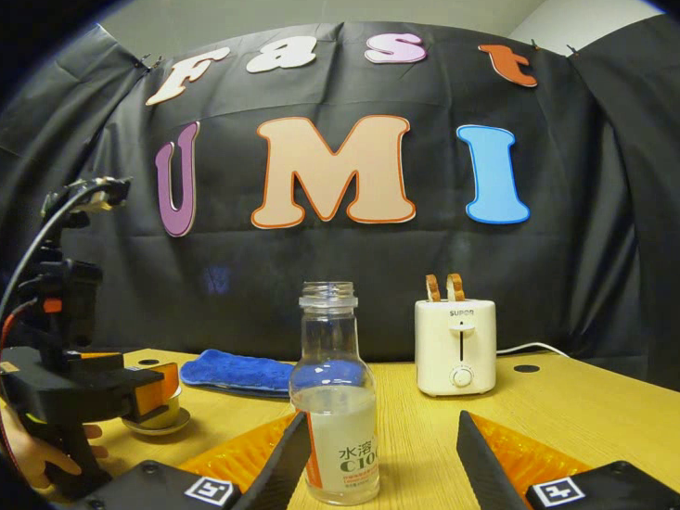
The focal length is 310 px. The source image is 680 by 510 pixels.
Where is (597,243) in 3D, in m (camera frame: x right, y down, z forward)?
(0.641, -0.060, 0.546)

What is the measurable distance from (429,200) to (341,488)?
1.999 feet

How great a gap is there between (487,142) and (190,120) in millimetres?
804

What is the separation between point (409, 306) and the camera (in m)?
0.619

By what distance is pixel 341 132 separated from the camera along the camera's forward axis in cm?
66.1

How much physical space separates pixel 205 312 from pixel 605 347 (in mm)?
1054

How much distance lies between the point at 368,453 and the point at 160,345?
2.417 ft

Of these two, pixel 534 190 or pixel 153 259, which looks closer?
pixel 534 190

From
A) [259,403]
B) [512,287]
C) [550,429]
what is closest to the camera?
[550,429]

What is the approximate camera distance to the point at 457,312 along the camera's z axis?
1.297ft

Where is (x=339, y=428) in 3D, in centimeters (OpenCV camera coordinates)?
(-0.5, 12.5, 16.0)

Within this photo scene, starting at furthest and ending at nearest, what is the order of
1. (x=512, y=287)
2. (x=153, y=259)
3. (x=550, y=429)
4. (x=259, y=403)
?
(x=153, y=259) → (x=512, y=287) → (x=259, y=403) → (x=550, y=429)

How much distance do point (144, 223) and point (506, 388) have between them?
3.138 ft

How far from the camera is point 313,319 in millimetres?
186

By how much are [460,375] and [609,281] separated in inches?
21.76

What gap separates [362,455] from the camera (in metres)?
0.161

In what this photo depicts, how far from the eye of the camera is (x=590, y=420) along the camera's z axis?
21.4 centimetres

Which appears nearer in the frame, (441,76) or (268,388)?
(268,388)

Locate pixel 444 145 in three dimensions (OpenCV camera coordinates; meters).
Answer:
(0.235, -0.305, 0.636)

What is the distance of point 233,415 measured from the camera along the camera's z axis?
1.136 feet

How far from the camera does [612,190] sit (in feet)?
1.771

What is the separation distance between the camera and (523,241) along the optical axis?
0.591 metres

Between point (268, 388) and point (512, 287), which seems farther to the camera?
point (512, 287)
